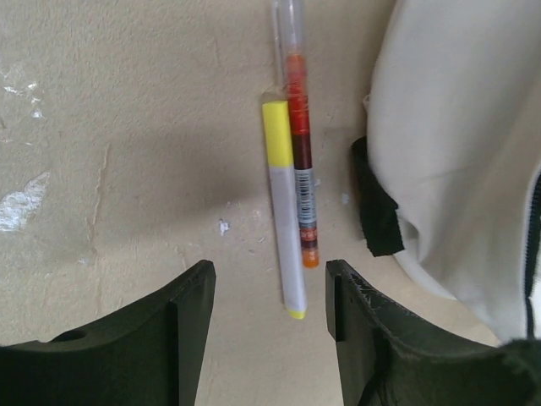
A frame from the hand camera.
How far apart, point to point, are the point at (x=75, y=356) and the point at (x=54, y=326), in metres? 0.144 metres.
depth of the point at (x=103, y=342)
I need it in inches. 2.6 inches.
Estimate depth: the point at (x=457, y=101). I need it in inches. 6.0 inches.
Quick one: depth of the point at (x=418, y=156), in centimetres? 16.7 centimetres.
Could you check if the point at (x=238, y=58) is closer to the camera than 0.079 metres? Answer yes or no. No.
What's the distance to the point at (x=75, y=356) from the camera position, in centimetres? 5.2 centimetres.
